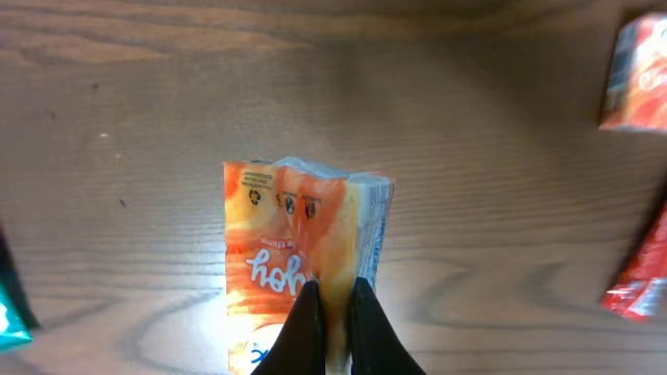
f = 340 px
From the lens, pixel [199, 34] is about 242 millimeters away.
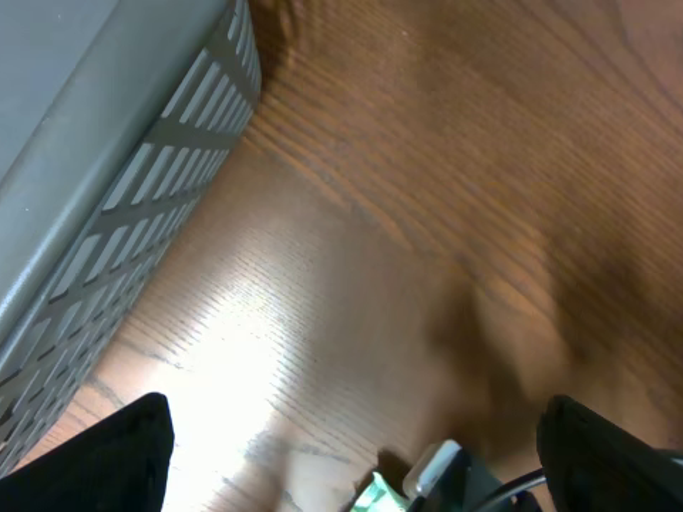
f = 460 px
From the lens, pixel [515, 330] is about 385 millimeters away.
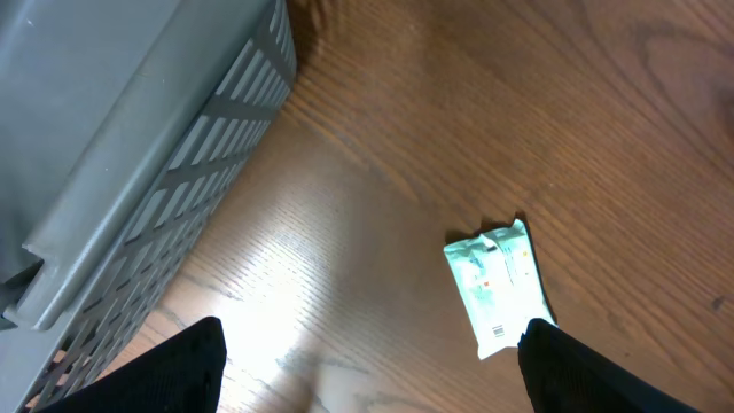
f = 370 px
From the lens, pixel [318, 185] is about 372 millimeters away.
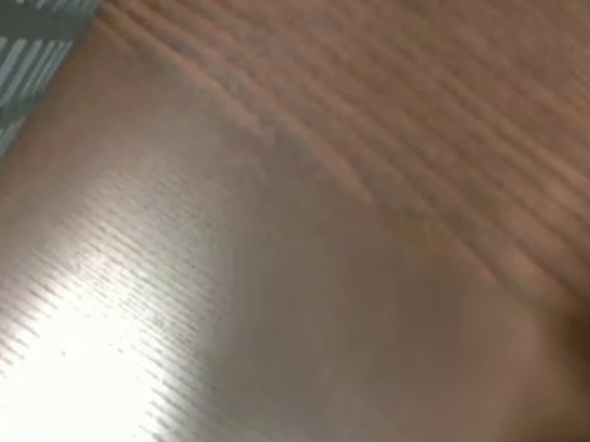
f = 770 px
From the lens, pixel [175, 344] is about 384 millimeters away.
